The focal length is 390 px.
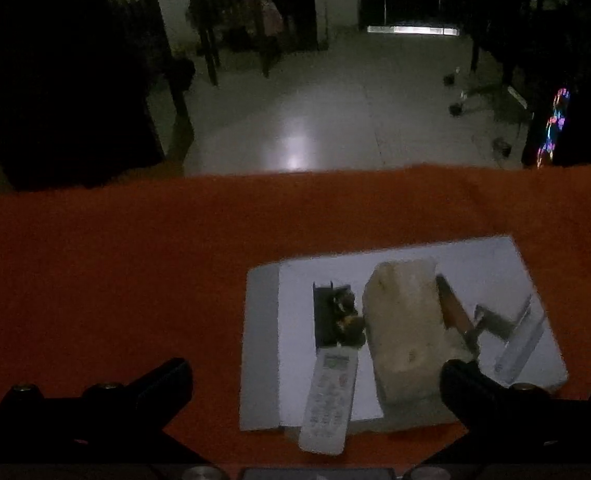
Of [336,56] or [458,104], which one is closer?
[458,104]

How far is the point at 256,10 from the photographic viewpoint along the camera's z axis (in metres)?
1.877

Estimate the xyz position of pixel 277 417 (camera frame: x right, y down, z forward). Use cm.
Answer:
(-2.2, 19.6, 40.1)

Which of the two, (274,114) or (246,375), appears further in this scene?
(274,114)

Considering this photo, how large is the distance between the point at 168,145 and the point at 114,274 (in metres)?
0.874

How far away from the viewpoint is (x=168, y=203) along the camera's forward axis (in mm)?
677

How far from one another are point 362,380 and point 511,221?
37.1cm

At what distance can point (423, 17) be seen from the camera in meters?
2.448

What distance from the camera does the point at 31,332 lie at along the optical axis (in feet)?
1.693

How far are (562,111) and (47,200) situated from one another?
1548 millimetres

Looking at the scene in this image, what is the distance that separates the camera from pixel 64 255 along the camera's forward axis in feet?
2.040

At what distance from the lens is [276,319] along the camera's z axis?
0.494 metres

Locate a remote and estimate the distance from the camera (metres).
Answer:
(329, 400), 0.407 metres

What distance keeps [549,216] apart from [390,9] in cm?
249.3

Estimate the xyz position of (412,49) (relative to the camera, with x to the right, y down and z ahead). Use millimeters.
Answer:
(738, -1261, 2251)

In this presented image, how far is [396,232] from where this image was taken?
22.76 inches

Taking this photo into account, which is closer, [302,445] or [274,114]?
[302,445]

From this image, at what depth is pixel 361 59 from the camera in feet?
7.158
